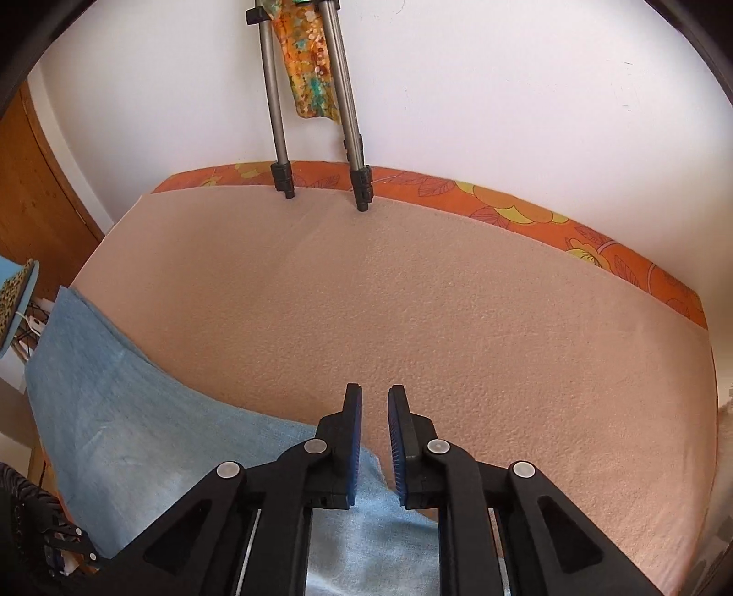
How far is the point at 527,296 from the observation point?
21.7 cm

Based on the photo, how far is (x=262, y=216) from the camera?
1.008 feet

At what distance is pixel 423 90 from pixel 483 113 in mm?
66

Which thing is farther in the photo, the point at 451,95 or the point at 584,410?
the point at 451,95

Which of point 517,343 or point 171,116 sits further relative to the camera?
point 171,116

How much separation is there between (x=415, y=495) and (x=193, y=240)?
1.237ft

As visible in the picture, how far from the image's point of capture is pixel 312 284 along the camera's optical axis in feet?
0.792

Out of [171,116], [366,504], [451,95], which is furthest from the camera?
[171,116]

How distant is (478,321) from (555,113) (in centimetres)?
22.9

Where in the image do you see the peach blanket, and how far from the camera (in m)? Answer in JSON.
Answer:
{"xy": [458, 321], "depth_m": 0.211}

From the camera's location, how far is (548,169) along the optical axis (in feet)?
0.768

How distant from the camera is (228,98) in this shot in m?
0.299

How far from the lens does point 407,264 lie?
244mm

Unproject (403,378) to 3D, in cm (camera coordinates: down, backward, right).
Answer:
(4.3, -19.1, 2.4)

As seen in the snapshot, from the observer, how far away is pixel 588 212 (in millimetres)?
247

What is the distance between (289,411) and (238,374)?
5.5 cm

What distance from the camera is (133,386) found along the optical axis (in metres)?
0.193

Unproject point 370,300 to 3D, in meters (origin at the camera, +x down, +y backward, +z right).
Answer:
(-0.012, -0.227, 0.002)
